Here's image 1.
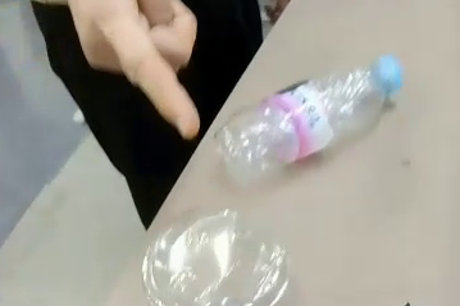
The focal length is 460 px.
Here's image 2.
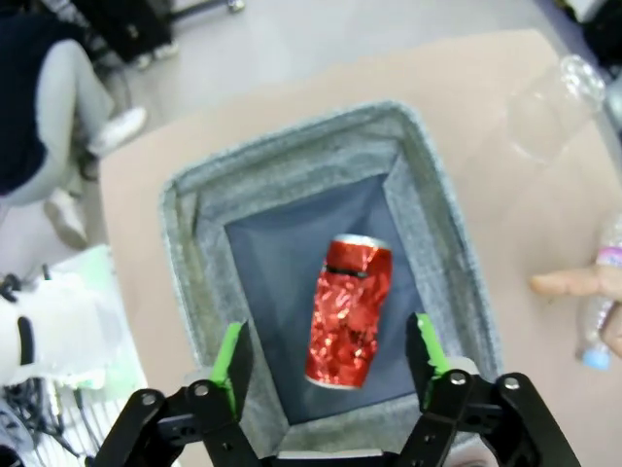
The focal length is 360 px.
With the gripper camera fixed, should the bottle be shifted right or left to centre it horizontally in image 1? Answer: Left.
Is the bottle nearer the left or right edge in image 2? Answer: Right.
